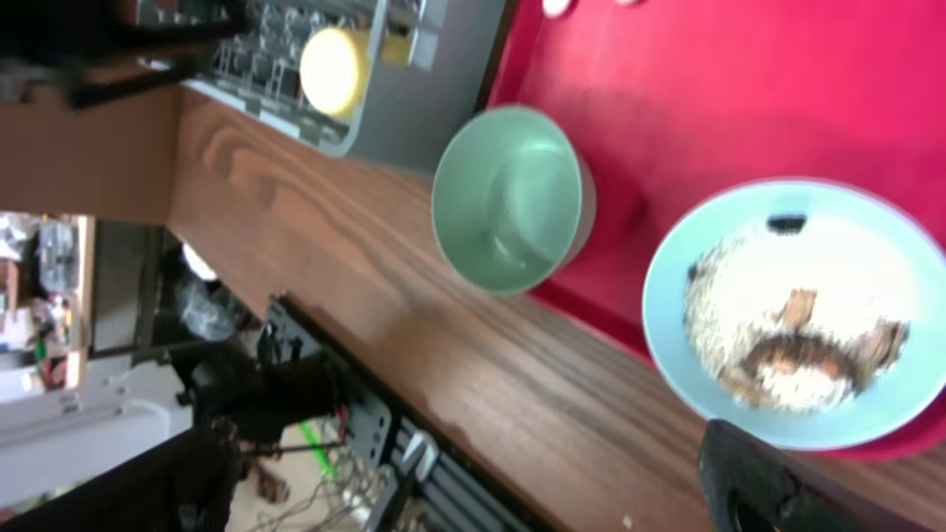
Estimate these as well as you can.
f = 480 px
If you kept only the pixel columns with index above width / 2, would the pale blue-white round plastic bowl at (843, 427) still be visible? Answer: yes
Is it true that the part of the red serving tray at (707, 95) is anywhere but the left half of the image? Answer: yes
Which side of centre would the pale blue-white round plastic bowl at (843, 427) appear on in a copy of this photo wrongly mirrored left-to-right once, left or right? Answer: left
